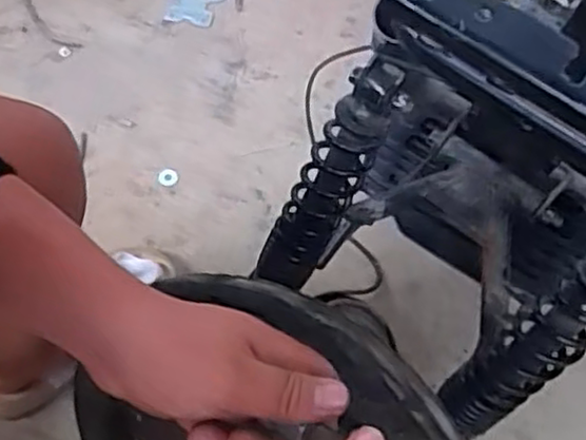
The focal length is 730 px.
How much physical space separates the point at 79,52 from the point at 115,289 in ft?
2.878

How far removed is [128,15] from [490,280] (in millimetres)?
763

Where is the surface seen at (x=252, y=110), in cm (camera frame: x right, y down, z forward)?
(-6.7, -17.0, 111.4)

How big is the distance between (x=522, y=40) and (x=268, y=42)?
83.5 cm

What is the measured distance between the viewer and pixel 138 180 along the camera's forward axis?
1.040 m

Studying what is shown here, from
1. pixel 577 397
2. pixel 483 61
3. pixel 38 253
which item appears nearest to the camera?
pixel 38 253

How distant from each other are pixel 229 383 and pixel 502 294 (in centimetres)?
44.5

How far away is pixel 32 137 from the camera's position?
1.515 feet

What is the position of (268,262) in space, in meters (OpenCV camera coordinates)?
(-0.025, 0.037, 0.653)

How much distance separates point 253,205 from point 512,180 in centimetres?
40.2

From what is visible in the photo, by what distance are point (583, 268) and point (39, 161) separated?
362 millimetres

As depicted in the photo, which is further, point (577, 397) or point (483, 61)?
point (577, 397)

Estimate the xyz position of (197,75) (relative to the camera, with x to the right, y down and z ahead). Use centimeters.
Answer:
(-15.6, -23.2, 114.3)

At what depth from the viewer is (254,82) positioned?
3.771 ft

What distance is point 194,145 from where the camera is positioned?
107.5 centimetres

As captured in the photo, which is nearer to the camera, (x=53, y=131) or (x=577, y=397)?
(x=53, y=131)

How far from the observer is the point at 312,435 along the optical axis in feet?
1.186

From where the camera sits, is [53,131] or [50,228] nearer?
[50,228]

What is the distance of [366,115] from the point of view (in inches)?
20.67

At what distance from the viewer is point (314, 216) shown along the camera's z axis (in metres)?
0.587

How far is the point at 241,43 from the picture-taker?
1190 mm

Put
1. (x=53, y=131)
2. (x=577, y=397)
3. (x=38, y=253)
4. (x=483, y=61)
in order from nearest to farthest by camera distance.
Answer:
(x=38, y=253)
(x=483, y=61)
(x=53, y=131)
(x=577, y=397)

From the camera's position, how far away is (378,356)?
0.563 meters
